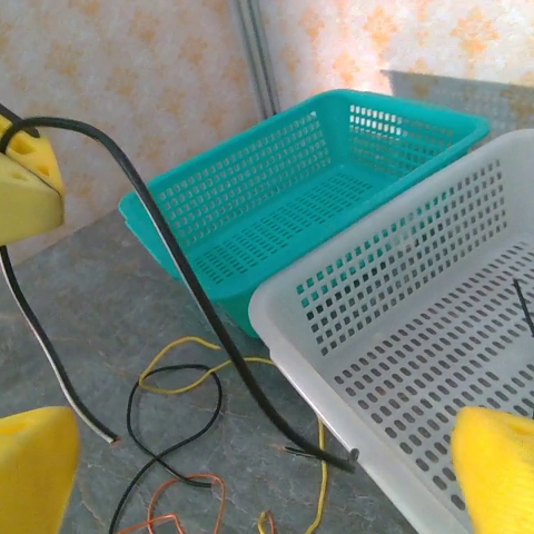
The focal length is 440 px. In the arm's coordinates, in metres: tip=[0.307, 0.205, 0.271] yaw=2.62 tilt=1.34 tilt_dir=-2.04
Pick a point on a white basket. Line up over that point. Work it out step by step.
White basket: pixel (395, 327)
Spot straight below the gripper: below the picture
Error right in the picture ≈ 0.070 m
Error up in the picture ≈ 0.225 m
Picture right, in the arm's axes = (cos(yaw), sin(yaw)) = (cos(2.62), sin(2.62)) = (-0.867, 0.498)
Picture up, in the arm's axes = (-sin(yaw), cos(yaw)) = (-0.498, -0.867)
Move = error right · picture right + error up · picture up = 0.070 · (-0.867, 0.498) + 0.225 · (-0.498, -0.867) = (-0.173, -0.160) m
Target = tip + move = (0.307, 0.205) + (-0.173, -0.160) = (0.134, 0.045) m
Length of the move = √((-0.173)² + (-0.160)²) = 0.236 m
Lined up to begin with (within 0.02 m)? 0.236 ≥ 0.02, so no
